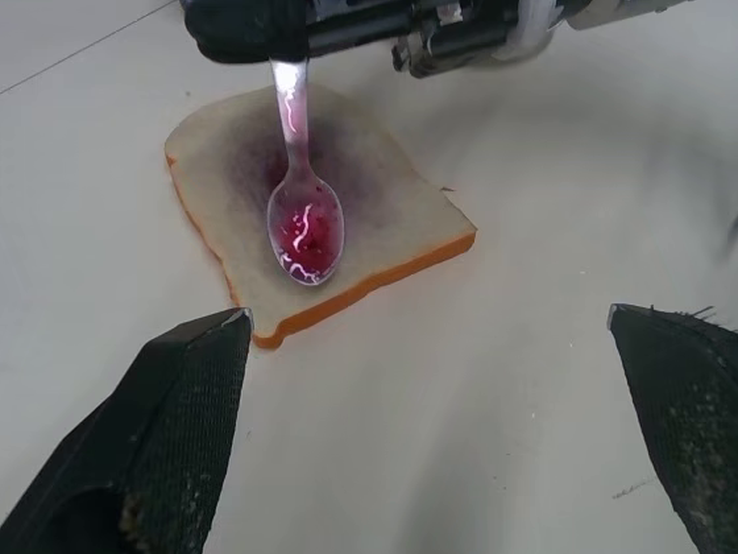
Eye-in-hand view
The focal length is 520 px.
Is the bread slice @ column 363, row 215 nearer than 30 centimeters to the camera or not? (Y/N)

Y

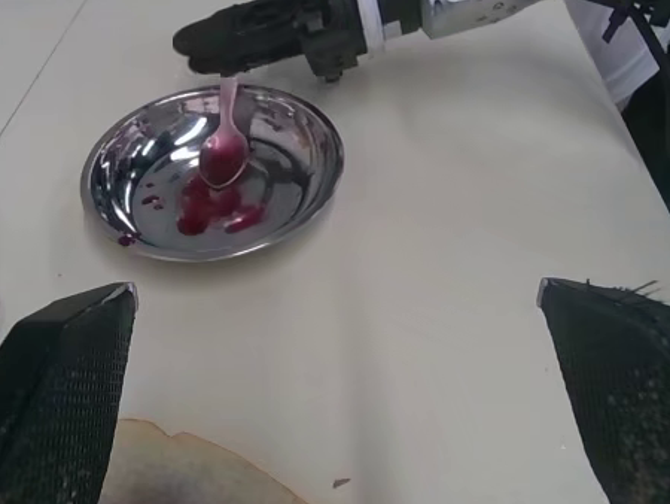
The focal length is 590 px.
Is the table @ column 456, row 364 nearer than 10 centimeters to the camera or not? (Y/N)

N

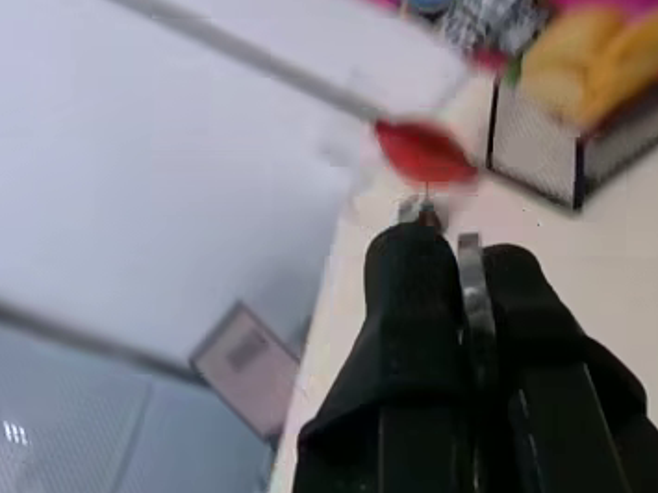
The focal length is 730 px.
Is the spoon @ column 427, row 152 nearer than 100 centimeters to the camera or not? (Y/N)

Y

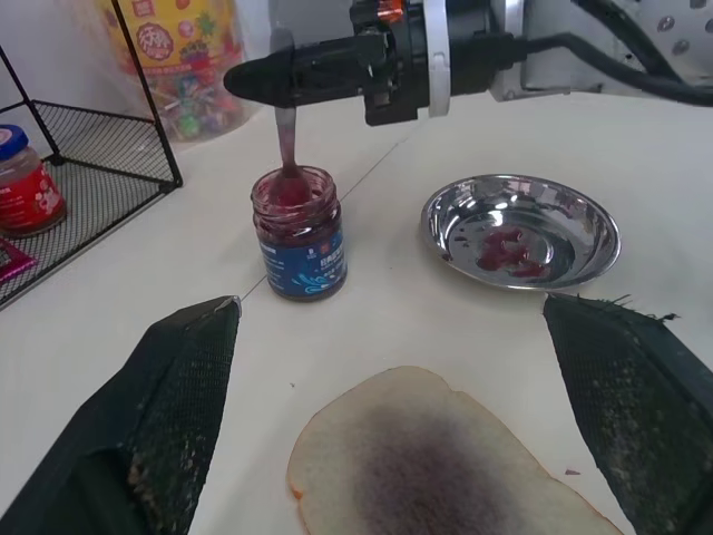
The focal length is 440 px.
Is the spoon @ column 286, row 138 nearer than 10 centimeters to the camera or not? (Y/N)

N

